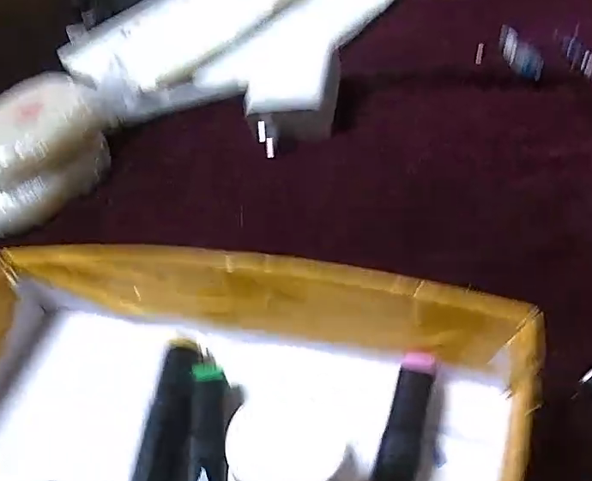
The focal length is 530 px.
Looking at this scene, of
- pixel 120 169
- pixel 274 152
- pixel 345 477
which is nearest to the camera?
pixel 345 477

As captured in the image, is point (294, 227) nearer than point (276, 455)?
No

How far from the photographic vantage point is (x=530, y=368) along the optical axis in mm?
129

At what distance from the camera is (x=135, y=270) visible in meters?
0.204

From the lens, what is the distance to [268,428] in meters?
0.124

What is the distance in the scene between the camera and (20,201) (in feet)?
1.020

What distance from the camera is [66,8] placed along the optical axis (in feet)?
4.621

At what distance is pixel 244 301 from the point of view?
0.630ft

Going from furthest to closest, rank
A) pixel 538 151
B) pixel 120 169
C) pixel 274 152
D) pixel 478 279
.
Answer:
1. pixel 120 169
2. pixel 274 152
3. pixel 538 151
4. pixel 478 279

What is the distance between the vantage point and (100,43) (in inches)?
19.09

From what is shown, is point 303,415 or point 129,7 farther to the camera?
point 129,7

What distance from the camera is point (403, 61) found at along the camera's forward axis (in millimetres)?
331

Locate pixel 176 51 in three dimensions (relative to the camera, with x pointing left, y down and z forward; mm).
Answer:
(89, -162, 416)

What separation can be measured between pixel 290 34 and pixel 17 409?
0.328m

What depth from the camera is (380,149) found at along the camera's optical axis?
0.891 feet

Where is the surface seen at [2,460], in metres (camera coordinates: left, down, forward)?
(0.127, 0.094, 0.189)

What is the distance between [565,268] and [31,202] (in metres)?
0.303

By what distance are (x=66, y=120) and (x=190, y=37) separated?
6.36 inches

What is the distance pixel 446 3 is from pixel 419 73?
117 millimetres

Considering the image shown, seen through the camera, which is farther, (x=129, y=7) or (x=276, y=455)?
(x=129, y=7)

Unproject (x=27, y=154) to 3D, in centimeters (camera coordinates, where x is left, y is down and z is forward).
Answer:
(16.7, -6.3, 30.8)

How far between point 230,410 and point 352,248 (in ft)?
0.290

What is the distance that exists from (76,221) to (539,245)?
253mm
